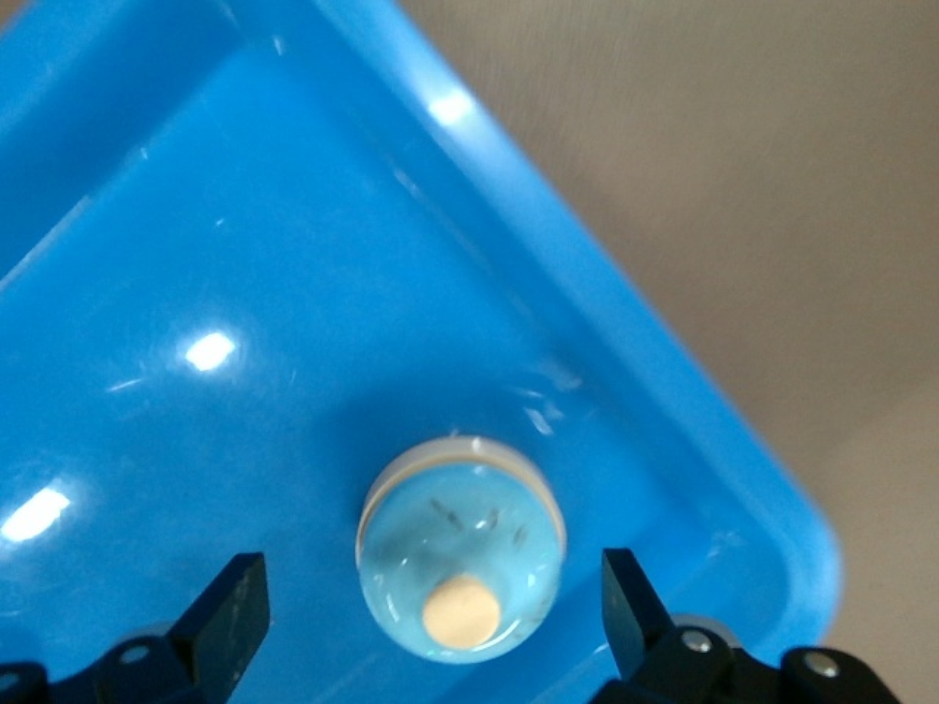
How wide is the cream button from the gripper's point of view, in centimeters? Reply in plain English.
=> roughly 2.0 cm
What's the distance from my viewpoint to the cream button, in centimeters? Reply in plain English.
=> About 15.2 cm from the camera.
